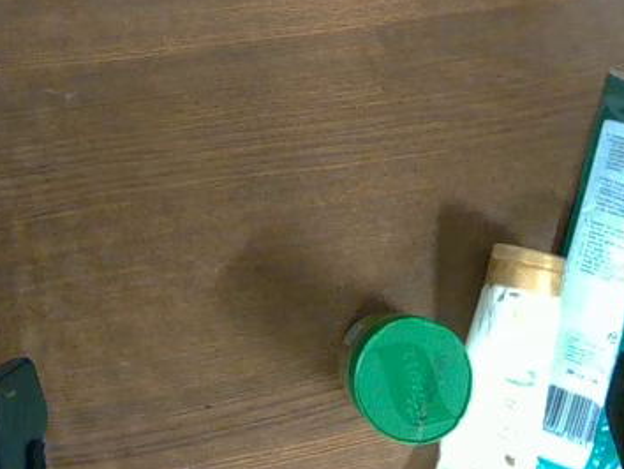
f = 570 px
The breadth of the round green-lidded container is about 7 cm.
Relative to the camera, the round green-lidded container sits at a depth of 31 cm.
